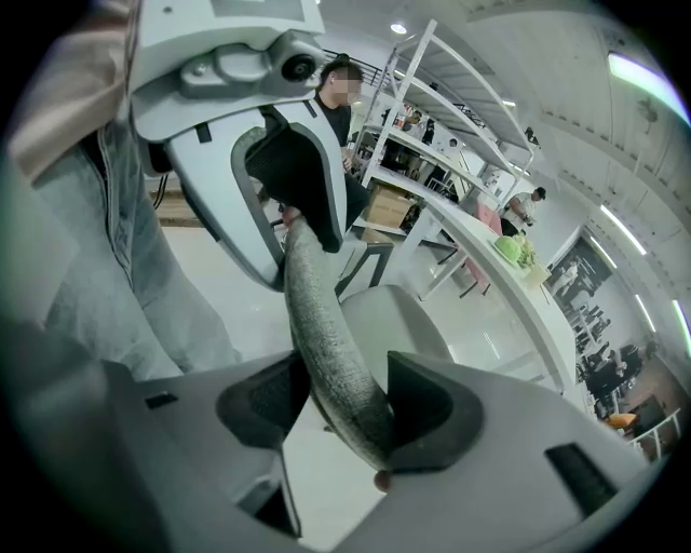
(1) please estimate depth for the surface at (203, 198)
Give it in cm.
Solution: Roughly 5.6 centimetres
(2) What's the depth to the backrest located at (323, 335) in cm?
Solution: Roughly 8.7 centimetres
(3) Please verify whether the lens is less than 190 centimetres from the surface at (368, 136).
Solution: No
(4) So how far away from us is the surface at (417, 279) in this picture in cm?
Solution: Roughly 151.1 centimetres
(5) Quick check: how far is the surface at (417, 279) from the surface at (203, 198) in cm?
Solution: Roughly 163.7 centimetres
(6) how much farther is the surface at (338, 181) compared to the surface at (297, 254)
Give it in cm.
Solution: Roughly 2.1 centimetres
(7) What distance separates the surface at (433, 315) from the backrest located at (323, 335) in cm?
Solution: Roughly 141.3 centimetres
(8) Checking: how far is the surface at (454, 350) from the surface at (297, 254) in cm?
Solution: Roughly 143.8 centimetres
